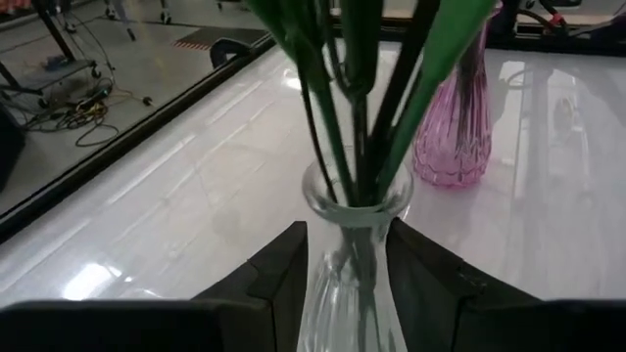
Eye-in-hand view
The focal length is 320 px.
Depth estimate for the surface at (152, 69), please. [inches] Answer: approximately 119.8 inches
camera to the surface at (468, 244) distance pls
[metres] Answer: approximately 0.255 metres
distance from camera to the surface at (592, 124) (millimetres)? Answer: approximately 353 millimetres
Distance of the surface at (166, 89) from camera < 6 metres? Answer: yes
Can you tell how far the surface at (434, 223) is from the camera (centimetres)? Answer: approximately 27.3 centimetres
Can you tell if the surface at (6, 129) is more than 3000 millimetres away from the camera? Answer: no
